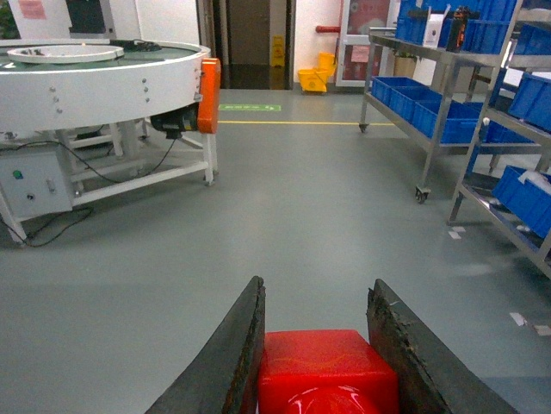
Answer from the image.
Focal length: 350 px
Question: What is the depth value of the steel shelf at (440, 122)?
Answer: roughly 201.1 cm

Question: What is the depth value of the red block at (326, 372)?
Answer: roughly 7.8 cm

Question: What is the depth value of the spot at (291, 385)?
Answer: roughly 7.7 cm

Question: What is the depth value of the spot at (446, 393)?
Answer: roughly 6.2 cm

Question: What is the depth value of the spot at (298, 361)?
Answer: roughly 8.3 cm

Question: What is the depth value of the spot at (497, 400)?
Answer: roughly 6.2 cm

